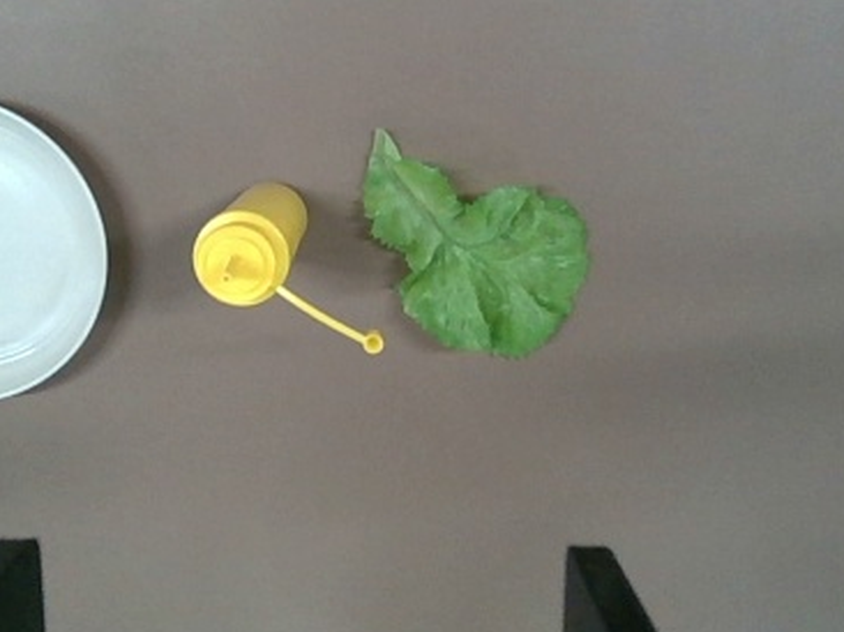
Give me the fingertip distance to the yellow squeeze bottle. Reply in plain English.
My estimate: 27 centimeters.
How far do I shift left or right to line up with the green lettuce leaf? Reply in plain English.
For the green lettuce leaf: 10 centimeters right.
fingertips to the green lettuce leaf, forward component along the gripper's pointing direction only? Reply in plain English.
The green lettuce leaf is 40 centimeters ahead.
